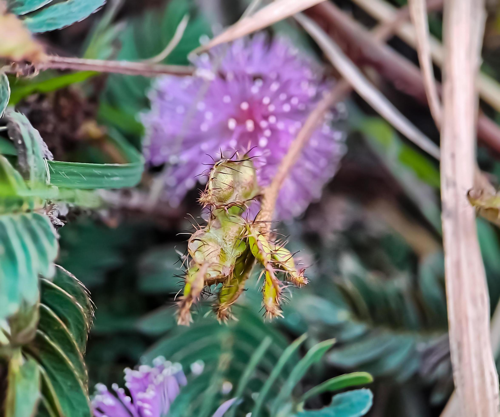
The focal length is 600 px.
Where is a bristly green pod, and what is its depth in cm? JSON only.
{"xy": [233, 246], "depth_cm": 5.6}
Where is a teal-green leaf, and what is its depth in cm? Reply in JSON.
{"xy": [98, 172], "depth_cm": 6.2}
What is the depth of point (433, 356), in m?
0.083
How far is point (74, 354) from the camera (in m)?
0.058
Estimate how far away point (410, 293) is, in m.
0.086
